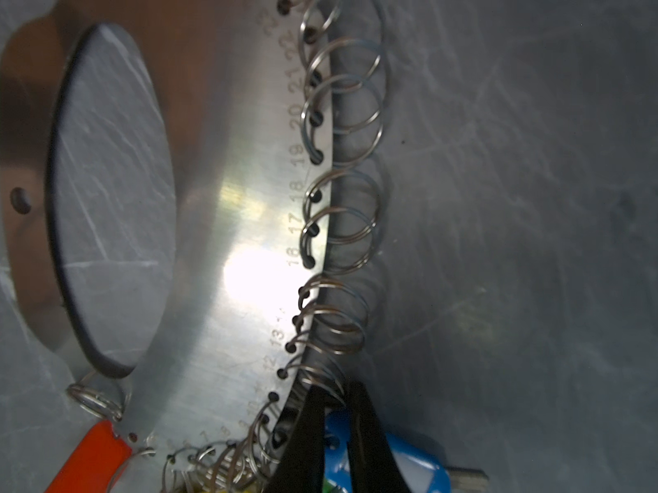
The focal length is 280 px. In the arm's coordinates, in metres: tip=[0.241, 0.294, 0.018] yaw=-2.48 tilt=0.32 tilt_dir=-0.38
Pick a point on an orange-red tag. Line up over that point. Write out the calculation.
Orange-red tag: pixel (92, 464)
Going straight down, the gripper lands at: (334, 391)
Error right in the image ≈ -0.095 m
Error up in the image ≈ -0.035 m
Image right, in the arm's axes = (cos(yaw), sin(yaw)) = (cos(-2.48), sin(-2.48)) = (-0.789, -0.614)
Image up, in the arm's axes = (-sin(yaw), cos(yaw)) = (0.614, -0.789)
Move = error right * image right + error up * image up = -0.095 * (-0.789, -0.614) + (-0.035) * (0.614, -0.789) = (0.053, 0.086) m
Goal = tip + move = (0.241, 0.294) + (0.053, 0.086) = (0.294, 0.380) m
Length of the move = sqrt(0.053^2 + 0.086^2) = 0.101 m
Already lined up (within 0.02 m)? 0.101 >= 0.02, so no
